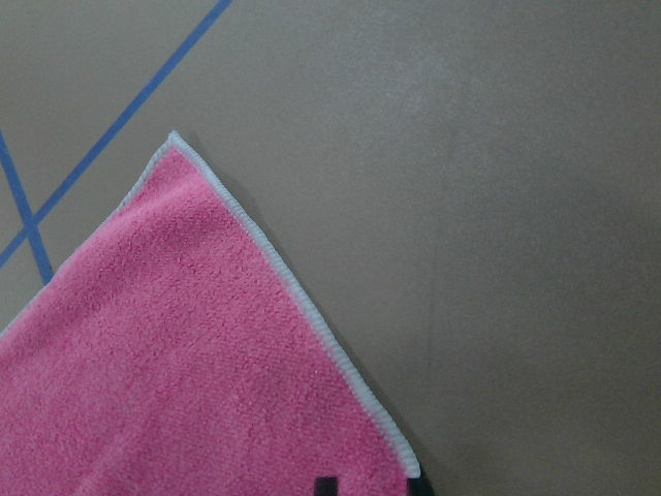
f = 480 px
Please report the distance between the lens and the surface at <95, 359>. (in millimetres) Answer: The depth is 249 millimetres.
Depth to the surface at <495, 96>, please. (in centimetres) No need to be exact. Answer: 19 centimetres or so.
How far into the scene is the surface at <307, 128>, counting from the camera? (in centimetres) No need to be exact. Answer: Around 23 centimetres.
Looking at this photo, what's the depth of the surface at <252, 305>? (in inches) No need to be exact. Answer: About 8 inches from the camera.
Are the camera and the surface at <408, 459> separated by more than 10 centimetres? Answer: Yes.
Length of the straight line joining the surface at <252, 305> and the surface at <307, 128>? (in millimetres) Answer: About 89 millimetres, straight-line.
